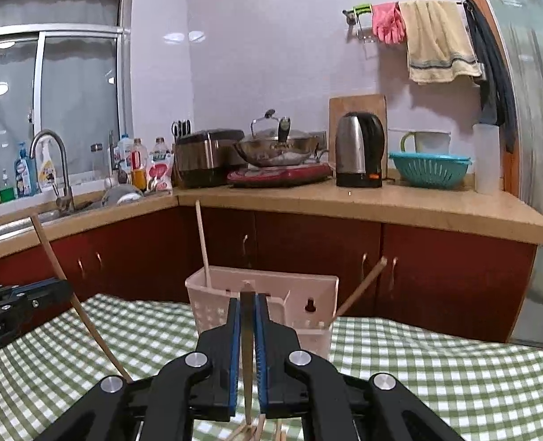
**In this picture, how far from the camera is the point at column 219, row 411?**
The depth is 0.062 metres.

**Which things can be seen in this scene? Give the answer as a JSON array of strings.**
["robot gripper", "pale pink holder", "thin sticks", "checked tablecloth", "kettle", "pan with glass lid", "teal basket", "cup", "cutting board", "faucet", "bottles", "pink gloves", "hanging towels", "dark red cabinets", "window"]

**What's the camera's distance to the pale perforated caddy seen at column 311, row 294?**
Estimated at 0.332 metres.

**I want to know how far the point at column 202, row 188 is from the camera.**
Somewhere near 1.051 metres.

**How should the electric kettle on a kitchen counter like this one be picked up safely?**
By its handle, keeping it upright

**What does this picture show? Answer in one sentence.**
Black robot grippers work over a table with a checked cloth and a pale pink holder, in front of a kitchen counter with cookware and a sink.

